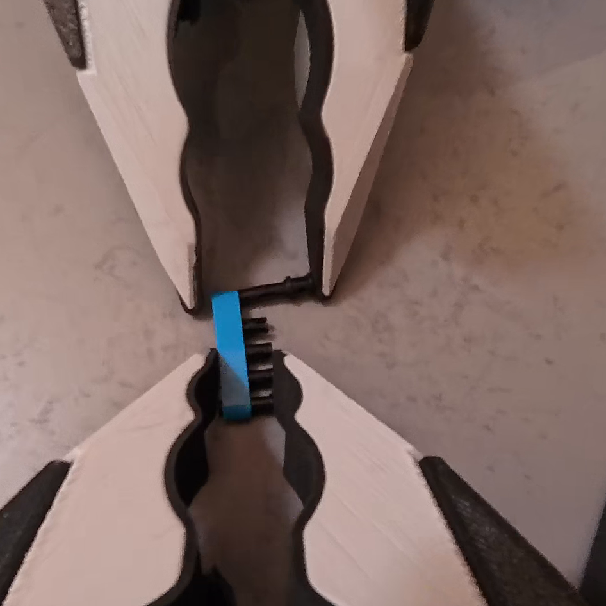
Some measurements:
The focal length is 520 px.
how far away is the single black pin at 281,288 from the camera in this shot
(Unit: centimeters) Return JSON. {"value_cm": 16.3}
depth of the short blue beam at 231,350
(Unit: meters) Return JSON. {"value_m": 0.146}
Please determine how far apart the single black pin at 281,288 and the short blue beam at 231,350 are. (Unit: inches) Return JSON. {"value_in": 1.1}
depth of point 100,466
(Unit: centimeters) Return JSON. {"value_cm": 8.5}
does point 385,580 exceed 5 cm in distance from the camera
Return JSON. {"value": true}
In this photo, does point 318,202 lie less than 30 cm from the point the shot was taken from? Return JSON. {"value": true}
